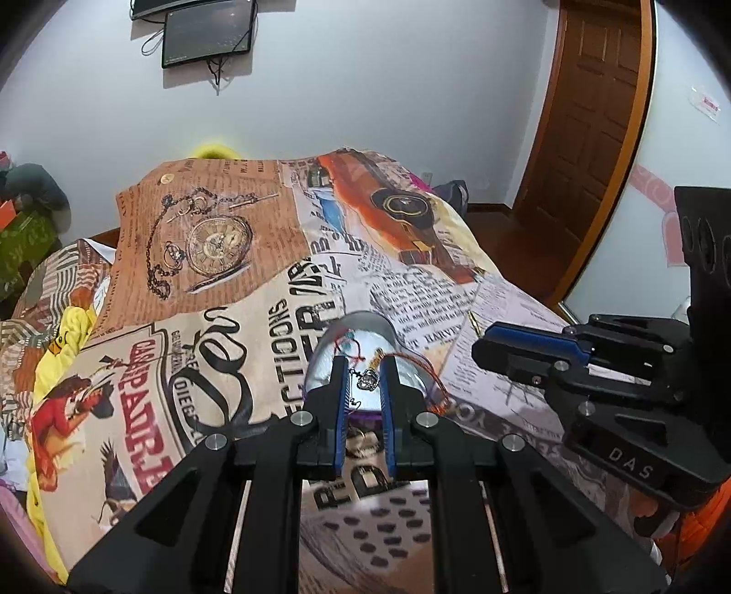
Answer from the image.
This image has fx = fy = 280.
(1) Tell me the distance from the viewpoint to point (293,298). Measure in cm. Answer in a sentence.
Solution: Looking through the camera, point (293,298) is about 28.1 centimetres away.
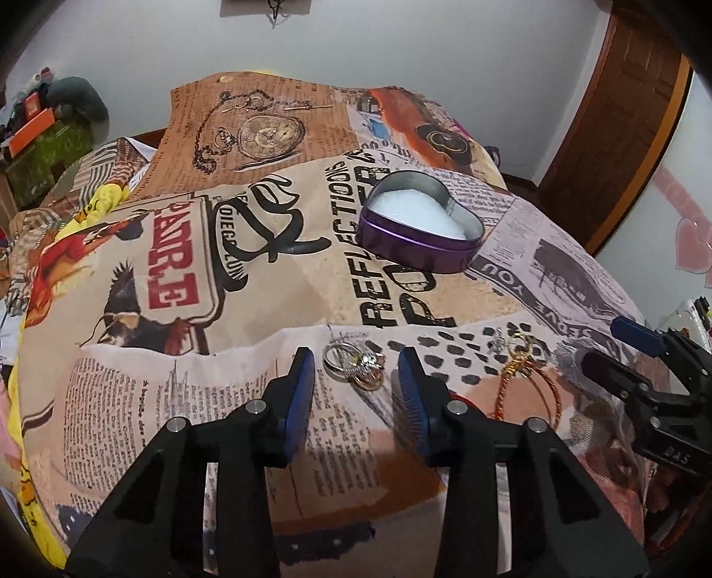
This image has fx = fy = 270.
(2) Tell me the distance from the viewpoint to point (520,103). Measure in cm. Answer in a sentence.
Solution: Looking through the camera, point (520,103) is about 124.5 centimetres away.
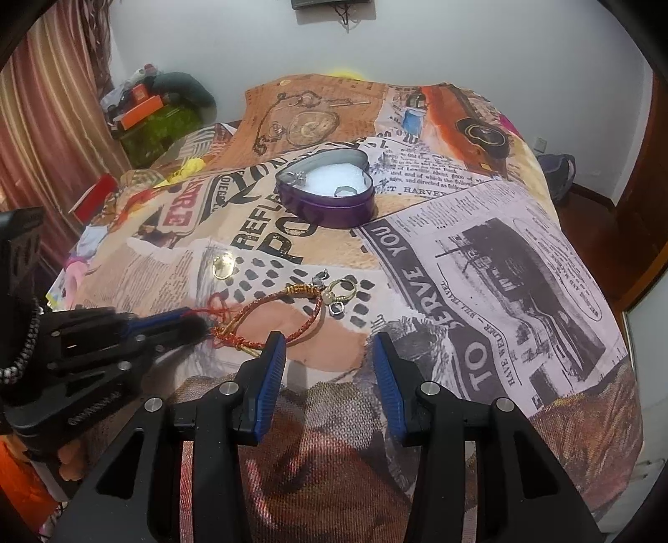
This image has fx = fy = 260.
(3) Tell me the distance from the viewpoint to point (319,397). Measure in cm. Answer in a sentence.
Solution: Looking through the camera, point (319,397) is about 12.0 centimetres away.
